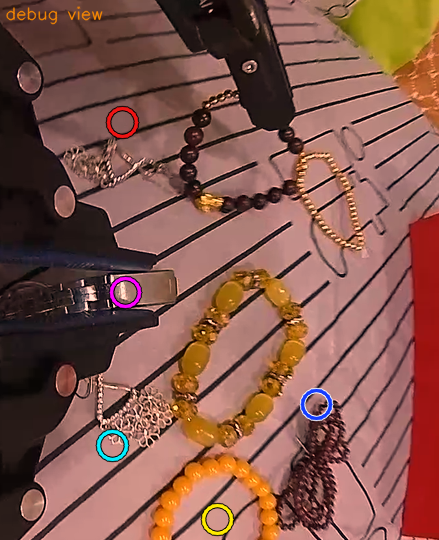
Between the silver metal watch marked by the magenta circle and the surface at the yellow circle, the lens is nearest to the silver metal watch marked by the magenta circle.
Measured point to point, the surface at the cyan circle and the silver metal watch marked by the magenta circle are 5.8 centimetres apart.
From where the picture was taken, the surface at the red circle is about 16.8 centimetres away.
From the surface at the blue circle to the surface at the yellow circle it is 7.5 centimetres.
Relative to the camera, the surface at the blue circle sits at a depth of 18.5 centimetres.
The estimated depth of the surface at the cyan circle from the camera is 13.0 centimetres.
